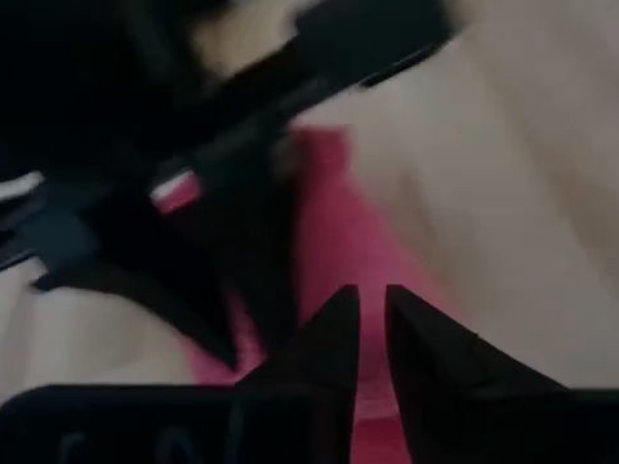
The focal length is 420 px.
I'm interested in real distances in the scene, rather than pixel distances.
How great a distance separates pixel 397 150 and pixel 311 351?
14.1 cm

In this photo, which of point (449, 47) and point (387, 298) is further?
point (449, 47)

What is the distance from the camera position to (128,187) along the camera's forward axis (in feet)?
0.416

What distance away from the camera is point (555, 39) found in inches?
7.30

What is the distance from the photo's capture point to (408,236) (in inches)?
6.54

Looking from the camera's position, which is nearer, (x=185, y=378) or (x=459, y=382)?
(x=459, y=382)

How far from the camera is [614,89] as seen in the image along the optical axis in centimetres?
16.0

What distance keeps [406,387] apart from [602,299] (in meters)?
0.085

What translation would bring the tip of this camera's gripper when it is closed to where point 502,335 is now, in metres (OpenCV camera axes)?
(0.045, 0.014, 0.025)

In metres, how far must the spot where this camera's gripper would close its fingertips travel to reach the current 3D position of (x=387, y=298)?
0.010

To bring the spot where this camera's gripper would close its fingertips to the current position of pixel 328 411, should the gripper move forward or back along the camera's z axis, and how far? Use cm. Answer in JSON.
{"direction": "back", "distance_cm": 6.5}

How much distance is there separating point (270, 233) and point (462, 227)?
7.6cm

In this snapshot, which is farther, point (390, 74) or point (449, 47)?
point (449, 47)

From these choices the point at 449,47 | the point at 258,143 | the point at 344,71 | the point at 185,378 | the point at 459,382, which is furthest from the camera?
the point at 449,47

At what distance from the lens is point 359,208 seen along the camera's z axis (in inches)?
7.13

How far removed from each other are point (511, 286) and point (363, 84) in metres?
0.089

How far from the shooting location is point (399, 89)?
0.690 feet

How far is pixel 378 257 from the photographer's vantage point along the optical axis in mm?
165

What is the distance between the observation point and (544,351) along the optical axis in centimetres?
12.5

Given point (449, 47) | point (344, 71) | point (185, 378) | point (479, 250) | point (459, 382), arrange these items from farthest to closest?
point (449, 47)
point (185, 378)
point (479, 250)
point (344, 71)
point (459, 382)

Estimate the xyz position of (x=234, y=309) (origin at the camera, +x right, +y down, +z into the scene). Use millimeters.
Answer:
(-26, 28, 150)

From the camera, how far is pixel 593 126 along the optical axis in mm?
156

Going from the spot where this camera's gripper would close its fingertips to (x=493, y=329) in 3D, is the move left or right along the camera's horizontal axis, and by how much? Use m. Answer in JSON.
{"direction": "right", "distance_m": 0.043}

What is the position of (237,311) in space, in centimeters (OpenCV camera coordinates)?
(-2.5, 2.8, 14.9)

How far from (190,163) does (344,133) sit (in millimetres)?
106

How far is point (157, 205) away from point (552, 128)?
154 millimetres

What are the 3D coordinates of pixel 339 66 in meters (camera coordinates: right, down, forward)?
(0.007, -0.038, 0.095)
